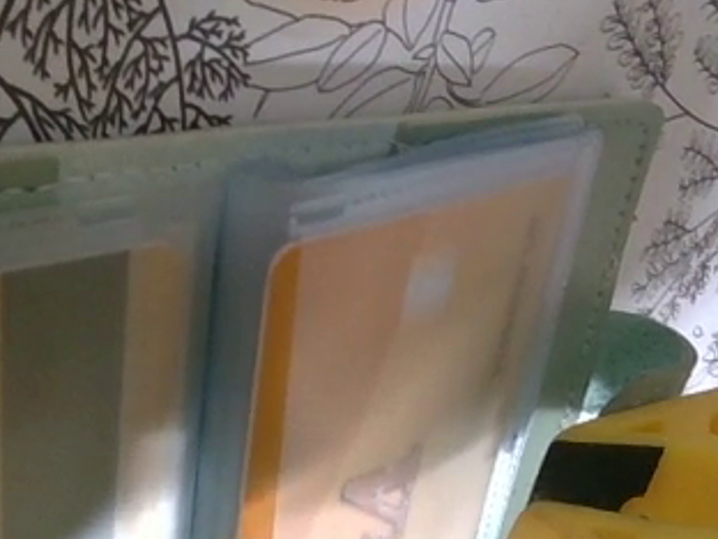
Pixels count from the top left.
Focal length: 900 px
[request] So which is further, the point at (668, 450) or the point at (268, 328)?
[reply] point at (668, 450)
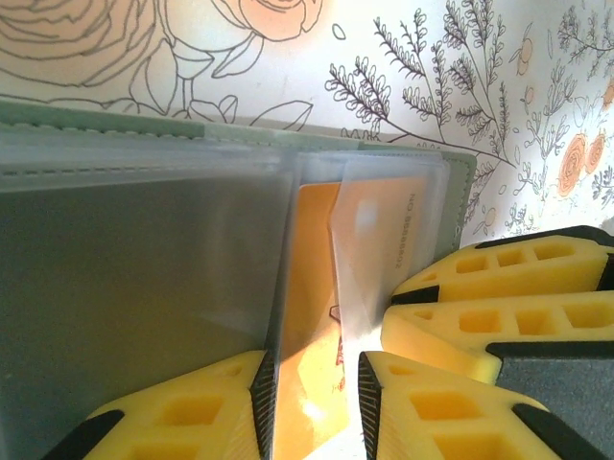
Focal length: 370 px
[request] So which is further, the point at (123, 356) or the point at (414, 141)?
[reply] point at (414, 141)
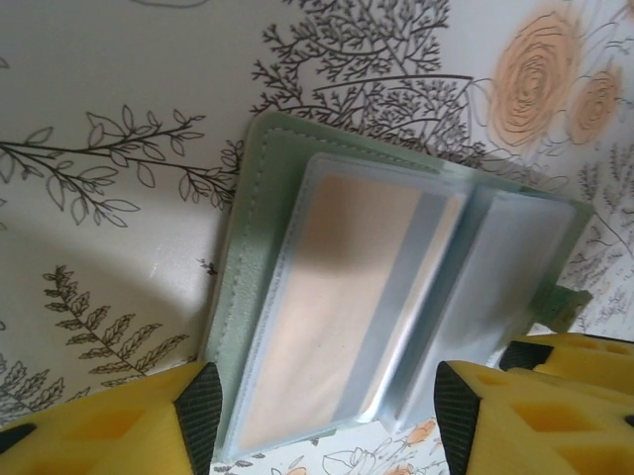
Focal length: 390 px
[request] So which is further, the point at (49, 61) or the point at (488, 63)?
[reply] point at (488, 63)
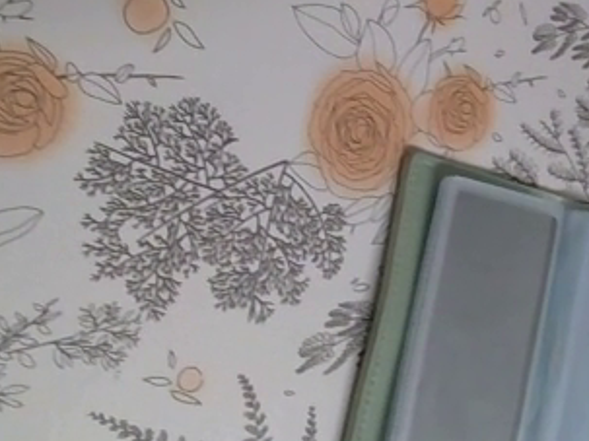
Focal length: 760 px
[request] So which is further, the point at (257, 6) or the point at (582, 121)?
[reply] point at (582, 121)
